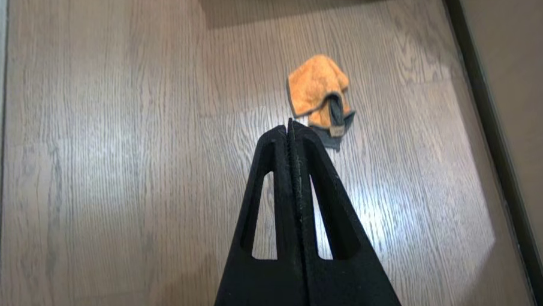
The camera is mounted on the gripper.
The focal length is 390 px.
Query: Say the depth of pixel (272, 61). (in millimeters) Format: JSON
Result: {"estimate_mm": 743}
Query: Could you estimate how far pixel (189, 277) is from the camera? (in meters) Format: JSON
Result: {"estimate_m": 0.654}
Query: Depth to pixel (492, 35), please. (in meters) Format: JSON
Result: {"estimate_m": 0.635}
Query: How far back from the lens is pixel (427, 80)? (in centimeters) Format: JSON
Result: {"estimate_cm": 73.2}
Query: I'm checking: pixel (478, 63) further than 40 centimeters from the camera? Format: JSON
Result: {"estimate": true}
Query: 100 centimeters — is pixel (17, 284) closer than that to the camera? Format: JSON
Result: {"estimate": true}
